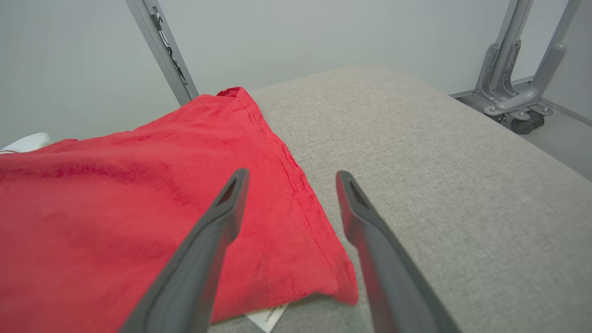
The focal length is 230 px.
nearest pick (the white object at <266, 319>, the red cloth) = the white object
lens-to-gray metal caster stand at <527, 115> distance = 0.638 metres
